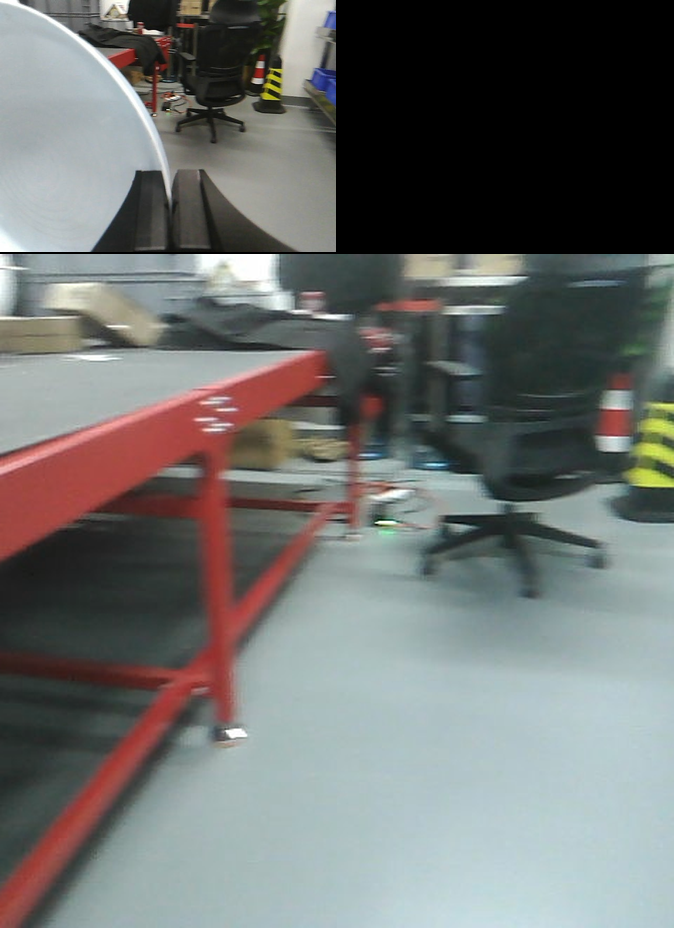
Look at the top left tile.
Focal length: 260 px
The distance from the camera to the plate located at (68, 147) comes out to one hundred forty-five millimetres.
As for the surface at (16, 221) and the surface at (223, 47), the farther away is the surface at (223, 47).
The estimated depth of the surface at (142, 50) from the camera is two thousand one hundred four millimetres.
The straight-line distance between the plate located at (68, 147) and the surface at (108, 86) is forty-nine millimetres.
